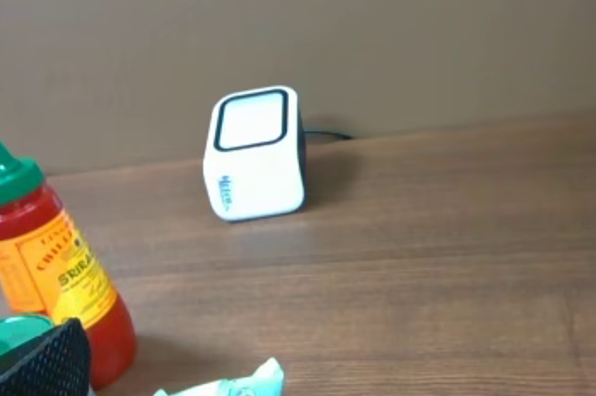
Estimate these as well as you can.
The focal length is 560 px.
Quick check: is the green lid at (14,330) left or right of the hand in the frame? Left
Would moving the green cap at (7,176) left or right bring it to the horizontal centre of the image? Right
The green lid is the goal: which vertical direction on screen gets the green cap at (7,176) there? Down
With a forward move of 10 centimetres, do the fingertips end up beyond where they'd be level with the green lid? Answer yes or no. No
